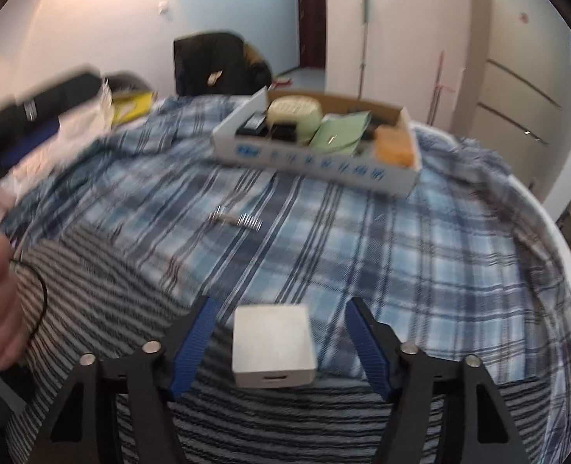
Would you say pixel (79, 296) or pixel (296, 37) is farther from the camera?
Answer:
Pixel (296, 37)
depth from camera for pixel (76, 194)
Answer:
254 millimetres
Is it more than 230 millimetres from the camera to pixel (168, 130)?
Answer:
Yes
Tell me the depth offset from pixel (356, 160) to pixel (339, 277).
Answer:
-46 millimetres
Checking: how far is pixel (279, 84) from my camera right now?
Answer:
2751 millimetres
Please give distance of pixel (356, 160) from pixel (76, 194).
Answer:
385 millimetres
